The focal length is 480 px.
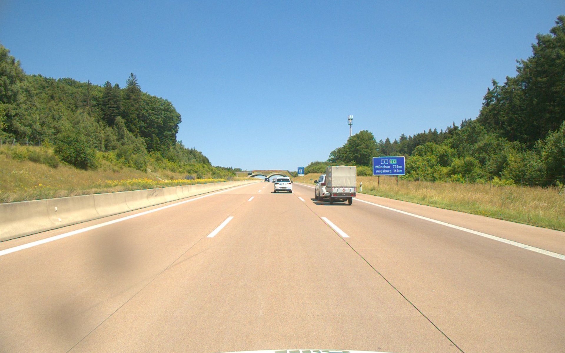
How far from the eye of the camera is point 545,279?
23.9ft

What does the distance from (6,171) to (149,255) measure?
58.9 metres

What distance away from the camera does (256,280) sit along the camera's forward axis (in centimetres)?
707

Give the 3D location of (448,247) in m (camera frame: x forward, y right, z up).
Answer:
(10.55, 3.58, -1.56)

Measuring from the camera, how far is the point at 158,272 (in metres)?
7.54

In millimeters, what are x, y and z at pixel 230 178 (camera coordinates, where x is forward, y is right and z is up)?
(76550, -9099, -707)

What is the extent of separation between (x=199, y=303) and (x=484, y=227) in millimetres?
11460

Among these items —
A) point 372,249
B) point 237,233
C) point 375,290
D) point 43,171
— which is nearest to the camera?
point 375,290

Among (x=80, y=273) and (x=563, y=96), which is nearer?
(x=80, y=273)

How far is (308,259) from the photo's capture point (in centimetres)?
892

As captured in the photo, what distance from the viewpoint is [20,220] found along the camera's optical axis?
11994 mm

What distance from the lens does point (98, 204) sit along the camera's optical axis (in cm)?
1723

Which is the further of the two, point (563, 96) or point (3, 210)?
point (563, 96)

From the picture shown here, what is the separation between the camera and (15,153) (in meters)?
66.9

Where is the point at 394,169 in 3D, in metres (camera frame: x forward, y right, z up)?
(51.80, 11.72, 0.42)

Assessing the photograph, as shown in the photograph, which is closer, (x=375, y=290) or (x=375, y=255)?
(x=375, y=290)

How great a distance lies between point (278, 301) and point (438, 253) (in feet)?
16.0

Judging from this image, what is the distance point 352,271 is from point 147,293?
128 inches

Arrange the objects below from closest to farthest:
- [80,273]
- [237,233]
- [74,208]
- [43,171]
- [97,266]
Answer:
[80,273] < [97,266] < [237,233] < [74,208] < [43,171]

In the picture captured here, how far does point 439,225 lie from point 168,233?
855 centimetres

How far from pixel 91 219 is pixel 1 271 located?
8774 millimetres

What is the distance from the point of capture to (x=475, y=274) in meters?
7.62

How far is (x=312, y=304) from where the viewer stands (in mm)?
5817
